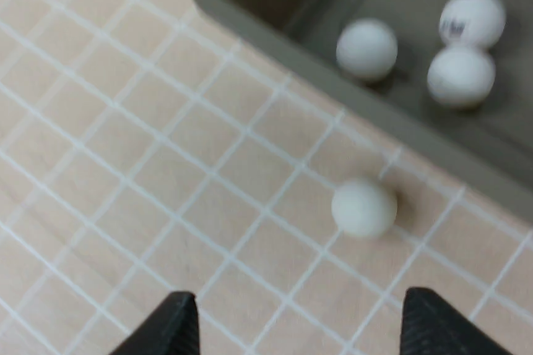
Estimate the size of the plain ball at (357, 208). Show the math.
Actual size ~ 3.8 cm
Edge pixels: (332, 208), (397, 208)
Size in the image = 397 - 332 = 65 px
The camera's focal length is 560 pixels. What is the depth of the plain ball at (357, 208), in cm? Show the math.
Distance = focal length * actual size / size in the image = 560 * 3.8 / 65 = 32.7 cm
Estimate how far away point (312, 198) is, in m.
0.37
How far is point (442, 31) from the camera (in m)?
0.36
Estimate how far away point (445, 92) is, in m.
0.35
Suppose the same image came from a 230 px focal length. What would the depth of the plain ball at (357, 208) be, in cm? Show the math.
Distance = focal length * actual size / size in the image = 230 * 3.8 / 65 = 13.4 cm
